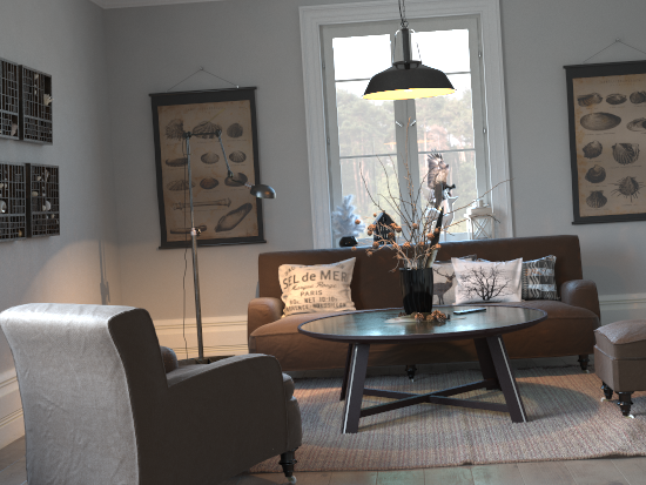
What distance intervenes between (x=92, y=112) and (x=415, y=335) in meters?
3.43

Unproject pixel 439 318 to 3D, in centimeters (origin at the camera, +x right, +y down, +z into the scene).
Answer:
(59, 39, 525)

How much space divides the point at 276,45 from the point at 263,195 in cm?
189

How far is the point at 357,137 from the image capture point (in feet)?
24.8

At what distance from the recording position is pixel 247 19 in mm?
7555

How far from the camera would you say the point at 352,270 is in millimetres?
6847

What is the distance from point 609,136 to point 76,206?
370 cm

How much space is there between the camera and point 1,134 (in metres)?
5.45

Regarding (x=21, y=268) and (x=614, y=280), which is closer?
(x=21, y=268)

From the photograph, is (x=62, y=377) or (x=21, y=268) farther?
(x=21, y=268)

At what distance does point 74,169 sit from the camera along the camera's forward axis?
6.78 metres

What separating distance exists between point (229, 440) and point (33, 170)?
2585 mm

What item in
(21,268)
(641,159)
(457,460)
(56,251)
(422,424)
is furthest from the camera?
(641,159)

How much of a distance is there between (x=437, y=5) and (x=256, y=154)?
1684mm

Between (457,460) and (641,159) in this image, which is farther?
(641,159)

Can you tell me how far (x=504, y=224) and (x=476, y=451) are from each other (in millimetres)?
3199

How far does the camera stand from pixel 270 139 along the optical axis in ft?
24.9

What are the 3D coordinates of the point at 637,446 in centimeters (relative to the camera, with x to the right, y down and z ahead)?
(131, 85, 432)

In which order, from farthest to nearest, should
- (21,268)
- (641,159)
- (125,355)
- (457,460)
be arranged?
(641,159)
(21,268)
(457,460)
(125,355)

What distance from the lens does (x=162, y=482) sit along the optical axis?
368 centimetres

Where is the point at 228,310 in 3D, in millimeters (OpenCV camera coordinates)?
(-690, 497, 7648)

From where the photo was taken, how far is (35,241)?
601 centimetres

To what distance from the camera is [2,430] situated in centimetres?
530
